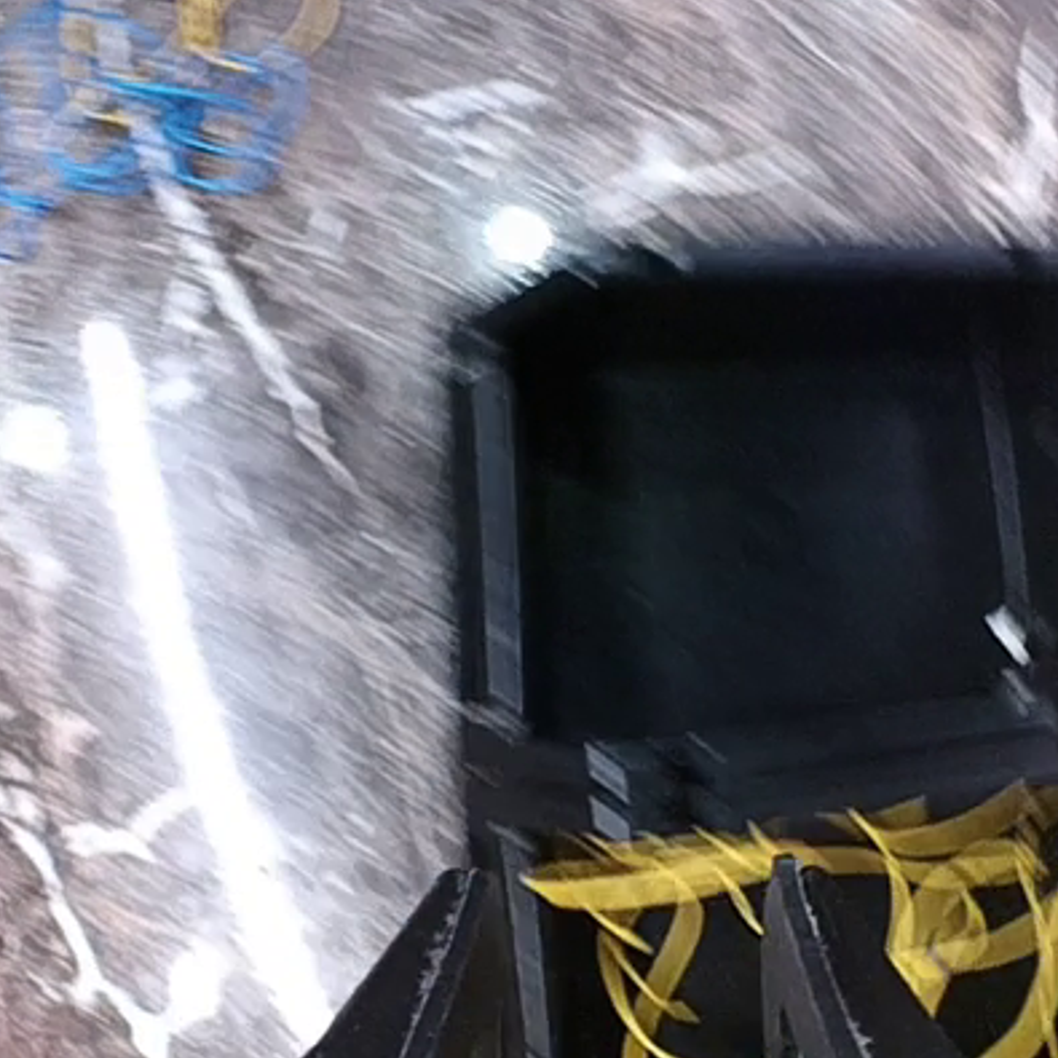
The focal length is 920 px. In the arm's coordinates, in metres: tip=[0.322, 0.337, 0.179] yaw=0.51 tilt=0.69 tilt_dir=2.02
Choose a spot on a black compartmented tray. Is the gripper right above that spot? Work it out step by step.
Black compartmented tray: at (764, 480)
Going straight down, the gripper lands at: (614, 801)
Offset right in the image ≈ 0.047 m
Offset up in the image ≈ 0.082 m
Image right, in the arm's axes = (cos(yaw), sin(yaw)) = (cos(0.51), sin(0.51)) = (0.873, 0.488)
Image up, in the arm's axes = (-sin(yaw), cos(yaw)) = (-0.488, 0.873)
Move = offset right × image right + offset up × image up = 0.047 × (0.873, 0.488) + 0.082 × (-0.488, 0.873) = (0.001, 0.095) m
Target = tip + move = (0.322, 0.337) + (0.001, 0.095) = (0.323, 0.432) m
Length of the move = √(0.001² + 0.095²) = 0.095 m
Lined up (within 0.02 m)? 0.095 ≥ 0.02, so no
